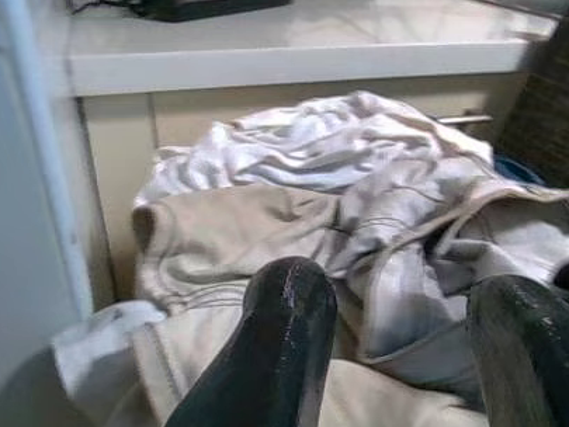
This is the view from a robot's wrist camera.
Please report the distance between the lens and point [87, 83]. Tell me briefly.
About 53.8 cm.

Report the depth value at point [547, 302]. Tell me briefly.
7.9 cm, roughly.

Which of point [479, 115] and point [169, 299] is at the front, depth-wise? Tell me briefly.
Should be point [169, 299].

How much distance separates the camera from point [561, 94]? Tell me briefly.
Depth: 60.4 cm.

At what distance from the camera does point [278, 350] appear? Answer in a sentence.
The camera is 7.0 cm from point [278, 350].

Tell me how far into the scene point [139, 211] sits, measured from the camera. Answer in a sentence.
Its depth is about 37.6 cm.

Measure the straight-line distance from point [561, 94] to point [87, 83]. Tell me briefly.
Estimated: 48.6 cm.

